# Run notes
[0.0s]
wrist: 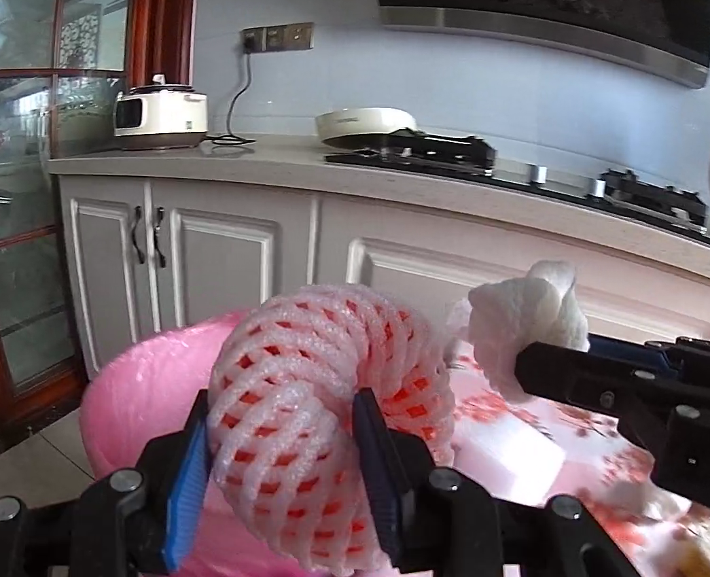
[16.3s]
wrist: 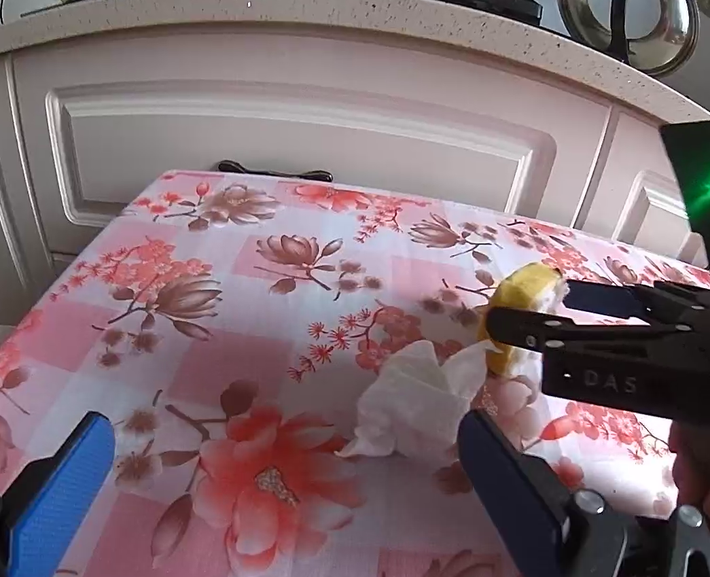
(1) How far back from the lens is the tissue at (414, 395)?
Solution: About 16.9 cm
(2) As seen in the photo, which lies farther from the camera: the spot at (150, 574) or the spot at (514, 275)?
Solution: The spot at (514, 275)
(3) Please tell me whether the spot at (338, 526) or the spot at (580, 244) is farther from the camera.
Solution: The spot at (580, 244)
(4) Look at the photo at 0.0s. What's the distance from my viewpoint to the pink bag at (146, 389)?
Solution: About 32.8 cm
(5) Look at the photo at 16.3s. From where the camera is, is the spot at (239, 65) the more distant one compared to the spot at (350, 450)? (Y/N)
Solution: Y
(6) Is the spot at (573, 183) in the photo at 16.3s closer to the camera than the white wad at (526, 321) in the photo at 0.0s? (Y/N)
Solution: N
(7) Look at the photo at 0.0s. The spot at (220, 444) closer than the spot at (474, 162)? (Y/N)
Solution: Y
